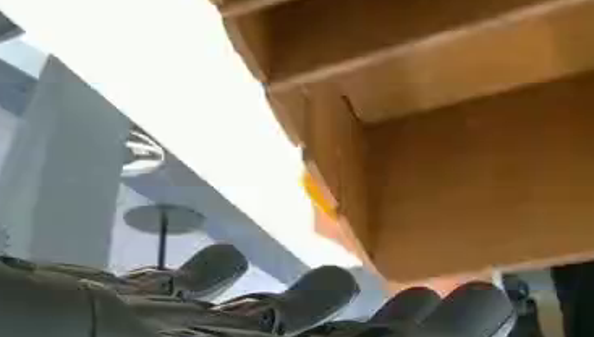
How far back from the lens is point (515, 170)?
Answer: 8.2 inches
What distance is point (470, 216) from the camera at?
Answer: 8.3 inches
Tell me how far into the scene point (322, 170) sits, measured from the camera.
Answer: 7.8 inches
I want to know how far point (591, 141) is from the camera.
Answer: 7.9 inches
Distance, point (515, 170) to point (591, 141)?
Answer: 0.9 inches
Measure the straight-line distance from point (322, 170) to point (470, 216).
Answer: 1.9 inches
